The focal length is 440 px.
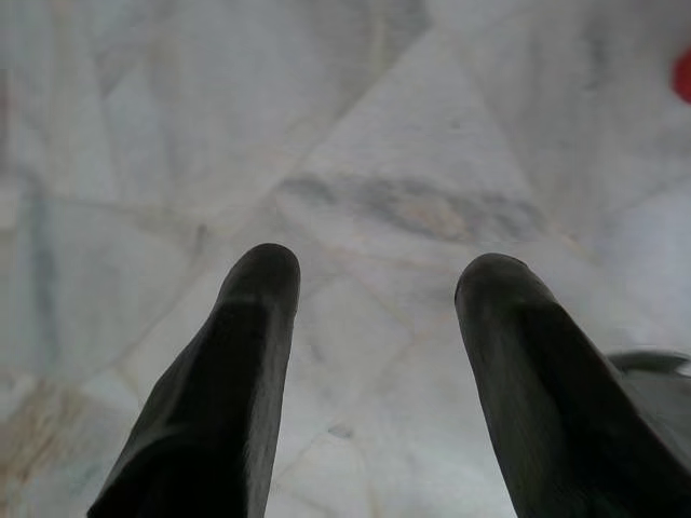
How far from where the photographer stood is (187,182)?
2.582ft

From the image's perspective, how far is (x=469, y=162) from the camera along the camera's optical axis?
0.634 metres

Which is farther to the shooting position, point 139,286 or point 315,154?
point 139,286

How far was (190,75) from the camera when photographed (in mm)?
802

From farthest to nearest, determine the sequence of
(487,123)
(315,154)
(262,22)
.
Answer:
1. (262,22)
2. (315,154)
3. (487,123)

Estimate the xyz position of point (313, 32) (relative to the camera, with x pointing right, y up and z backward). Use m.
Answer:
(-0.063, 0.390, -0.754)

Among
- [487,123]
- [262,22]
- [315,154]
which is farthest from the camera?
[262,22]

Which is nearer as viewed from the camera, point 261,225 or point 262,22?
point 261,225

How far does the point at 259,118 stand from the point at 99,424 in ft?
2.110

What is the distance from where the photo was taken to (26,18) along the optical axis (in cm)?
83.8

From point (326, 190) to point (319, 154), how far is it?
6.2 cm

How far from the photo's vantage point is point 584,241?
60.5 cm

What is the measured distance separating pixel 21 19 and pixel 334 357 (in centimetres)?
87.9

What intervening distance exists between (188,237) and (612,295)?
2.228ft

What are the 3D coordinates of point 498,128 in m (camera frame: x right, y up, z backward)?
(0.214, 0.186, -0.628)

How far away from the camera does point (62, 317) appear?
836 mm

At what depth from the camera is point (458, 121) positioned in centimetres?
63.8

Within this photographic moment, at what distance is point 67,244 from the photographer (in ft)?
2.736

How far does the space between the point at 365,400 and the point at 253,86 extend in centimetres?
56.7

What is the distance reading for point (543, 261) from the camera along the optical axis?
2.015 ft

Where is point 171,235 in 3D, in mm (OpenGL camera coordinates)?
(-324, 41, -791)

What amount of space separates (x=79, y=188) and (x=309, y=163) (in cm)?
46.7
